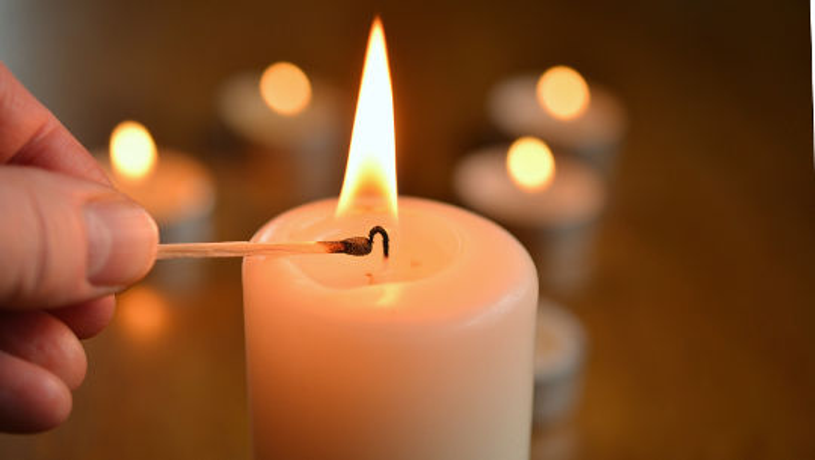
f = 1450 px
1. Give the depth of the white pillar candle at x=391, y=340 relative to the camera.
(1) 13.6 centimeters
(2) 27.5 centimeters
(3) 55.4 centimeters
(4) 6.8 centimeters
2
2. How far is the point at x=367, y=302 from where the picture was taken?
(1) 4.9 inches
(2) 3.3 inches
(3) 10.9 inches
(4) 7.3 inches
3
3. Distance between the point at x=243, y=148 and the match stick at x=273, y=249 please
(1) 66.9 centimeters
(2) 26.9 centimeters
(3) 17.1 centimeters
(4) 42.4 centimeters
3
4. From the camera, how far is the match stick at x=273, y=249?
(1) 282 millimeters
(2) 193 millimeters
1
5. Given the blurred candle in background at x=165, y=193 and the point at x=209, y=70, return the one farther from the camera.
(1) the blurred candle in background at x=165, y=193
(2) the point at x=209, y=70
2
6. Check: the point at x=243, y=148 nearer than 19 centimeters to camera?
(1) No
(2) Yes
1
